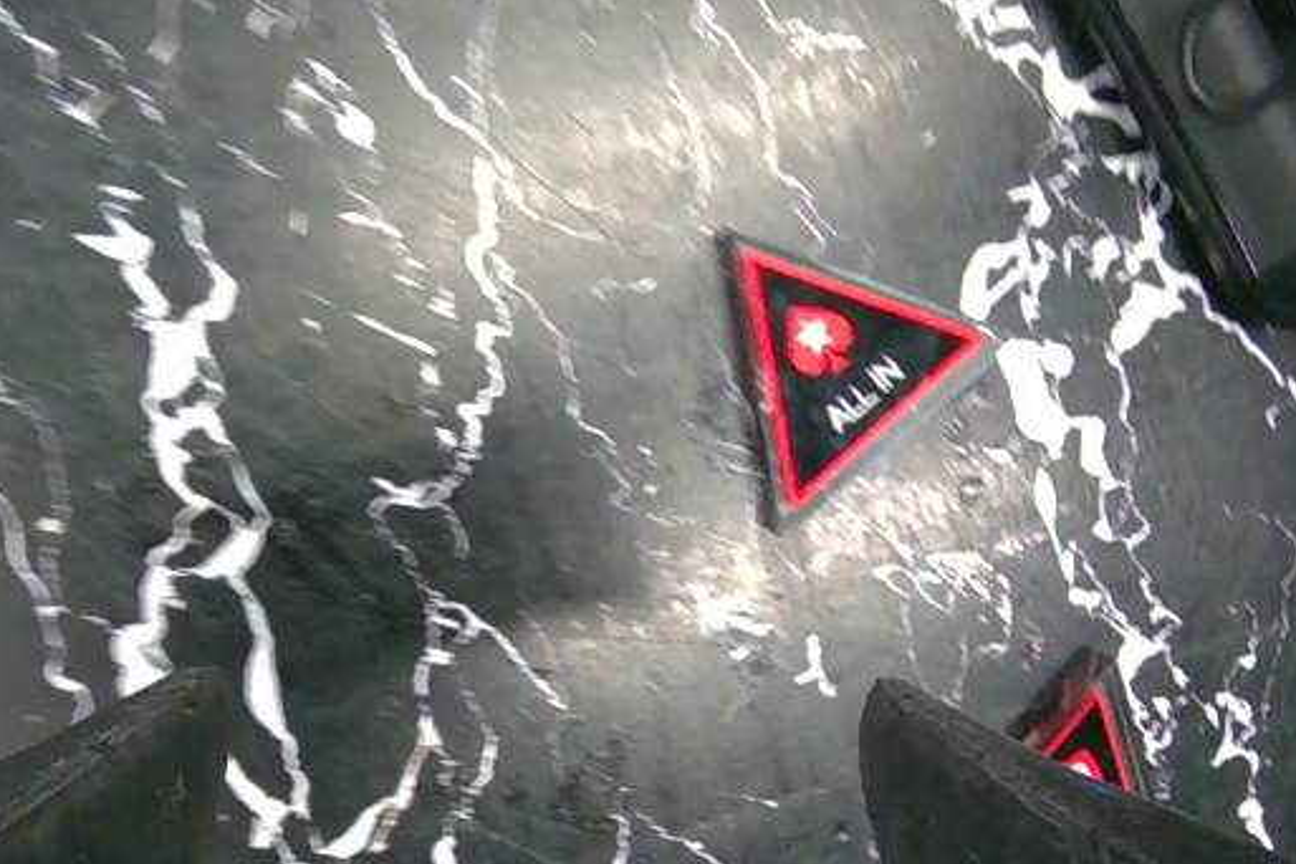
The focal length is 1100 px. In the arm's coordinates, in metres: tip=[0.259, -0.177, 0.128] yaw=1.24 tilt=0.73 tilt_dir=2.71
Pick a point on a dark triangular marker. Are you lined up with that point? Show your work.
Dark triangular marker: at (862, 357)
Going straight down, the gripper lands at: (506, 577)
Offset right in the picture ≈ 0.080 m
Offset up in the picture ≈ 0.051 m
Picture right, in the arm's axes = (cos(yaw), sin(yaw)) = (cos(1.24), sin(1.24)) = (0.325, 0.946)
Picture up, in the arm's axes = (-sin(yaw), cos(yaw)) = (-0.946, 0.325)
Move = offset right × picture right + offset up × picture up = 0.080 × (0.325, 0.946) + 0.051 × (-0.946, 0.325) = (-0.022, 0.092) m
Target = tip + move = (0.259, -0.177) + (-0.022, 0.092) = (0.237, -0.085) m
Distance to move = √((-0.022)² + 0.092²) = 0.095 m
Lined up (within 0.02 m)? 0.095 ≥ 0.02, so no
